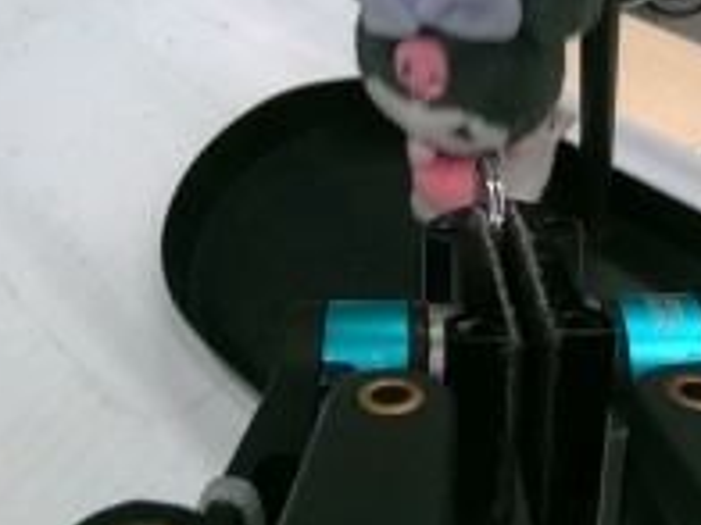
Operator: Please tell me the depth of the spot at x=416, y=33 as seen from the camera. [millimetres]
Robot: 217 mm.
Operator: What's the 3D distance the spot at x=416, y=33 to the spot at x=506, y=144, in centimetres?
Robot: 4.6 cm.
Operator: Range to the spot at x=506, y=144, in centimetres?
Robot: 23.9 cm.
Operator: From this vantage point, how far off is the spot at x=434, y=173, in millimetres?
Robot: 259 mm.
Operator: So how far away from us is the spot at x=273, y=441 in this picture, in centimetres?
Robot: 7.8 cm.
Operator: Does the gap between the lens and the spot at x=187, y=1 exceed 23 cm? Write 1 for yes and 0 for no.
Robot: 1
